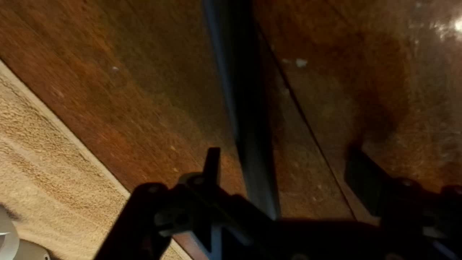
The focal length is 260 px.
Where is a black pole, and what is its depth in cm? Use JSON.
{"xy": [228, 13], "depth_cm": 11.5}
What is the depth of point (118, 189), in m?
0.243
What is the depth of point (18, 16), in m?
0.145
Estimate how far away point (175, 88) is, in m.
0.156
